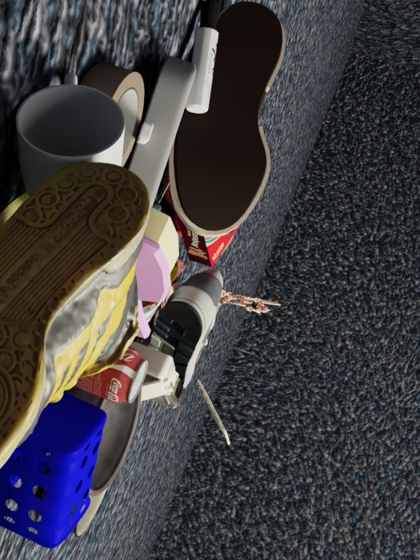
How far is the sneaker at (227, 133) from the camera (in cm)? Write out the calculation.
Edge pixels: (240, 1), (211, 236)
True size across the line of sight ≈ 27.9 cm
Size in pixels = sqrt((240 - 211)^2 + (236 - 1)^2) = 237 px
Focal length ≈ 730 px
Depth = focal length * true size / size in pixels = 730 * 27.9 / 237 = 85.9 cm
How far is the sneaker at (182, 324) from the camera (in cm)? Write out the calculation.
Edge pixels: (222, 280), (175, 394)
True size across the line of sight ≈ 17.1 cm
Size in pixels = sqrt((222 - 175)^2 + (394 - 280)^2) = 123 px
Depth = focal length * true size / size in pixels = 730 * 17.1 / 123 = 101.5 cm
